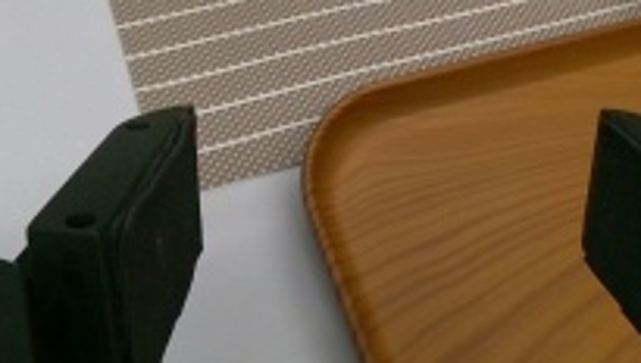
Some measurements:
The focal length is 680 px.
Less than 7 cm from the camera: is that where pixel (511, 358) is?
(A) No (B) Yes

(A)

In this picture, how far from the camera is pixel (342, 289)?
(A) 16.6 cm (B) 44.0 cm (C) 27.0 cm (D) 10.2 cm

(A)

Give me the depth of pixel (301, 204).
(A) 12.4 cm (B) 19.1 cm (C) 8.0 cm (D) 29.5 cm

(B)

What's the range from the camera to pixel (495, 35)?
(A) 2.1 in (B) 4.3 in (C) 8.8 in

(C)

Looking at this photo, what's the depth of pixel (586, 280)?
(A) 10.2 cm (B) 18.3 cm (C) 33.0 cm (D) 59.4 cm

(B)

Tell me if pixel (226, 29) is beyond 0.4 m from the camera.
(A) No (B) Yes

(A)

